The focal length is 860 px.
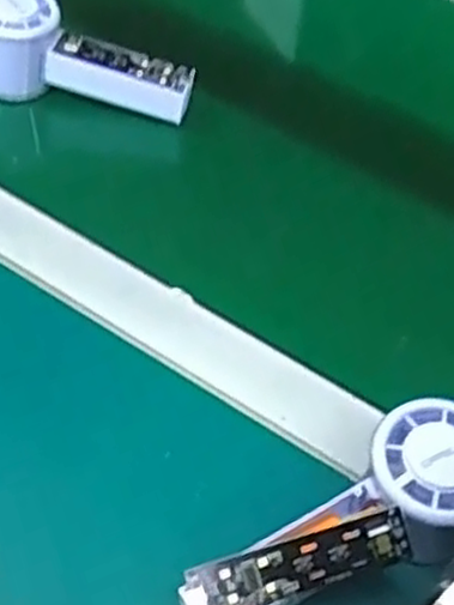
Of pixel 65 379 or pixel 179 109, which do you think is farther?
pixel 179 109

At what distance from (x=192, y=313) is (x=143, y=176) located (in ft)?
0.60

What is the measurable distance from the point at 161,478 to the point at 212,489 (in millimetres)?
26

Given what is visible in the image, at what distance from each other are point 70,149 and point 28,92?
2.07 inches

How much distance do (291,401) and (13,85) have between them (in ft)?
0.98

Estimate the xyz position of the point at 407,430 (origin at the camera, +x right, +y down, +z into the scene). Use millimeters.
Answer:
(79, 56, 380)

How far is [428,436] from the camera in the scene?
37.6 centimetres

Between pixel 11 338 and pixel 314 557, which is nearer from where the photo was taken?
pixel 314 557

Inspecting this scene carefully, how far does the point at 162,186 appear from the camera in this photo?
62.8 centimetres

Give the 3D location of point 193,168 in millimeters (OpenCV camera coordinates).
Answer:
(-24, -97, 618)

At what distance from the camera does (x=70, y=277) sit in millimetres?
492

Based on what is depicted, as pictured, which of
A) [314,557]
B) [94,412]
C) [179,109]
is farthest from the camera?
[179,109]

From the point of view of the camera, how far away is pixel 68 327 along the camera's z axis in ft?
1.51

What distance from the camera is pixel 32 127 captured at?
0.61 meters

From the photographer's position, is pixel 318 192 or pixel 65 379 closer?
pixel 65 379

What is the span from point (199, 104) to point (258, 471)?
0.28 metres

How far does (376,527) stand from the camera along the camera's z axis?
1.142ft

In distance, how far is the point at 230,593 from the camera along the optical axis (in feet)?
1.15

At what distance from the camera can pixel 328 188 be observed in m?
0.60

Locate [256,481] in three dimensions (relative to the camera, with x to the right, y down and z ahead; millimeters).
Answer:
(14, 87, 425)

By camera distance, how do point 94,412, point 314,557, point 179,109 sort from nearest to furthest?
point 314,557
point 94,412
point 179,109

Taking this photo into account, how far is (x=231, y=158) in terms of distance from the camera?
2.008 feet

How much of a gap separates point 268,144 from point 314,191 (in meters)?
0.05
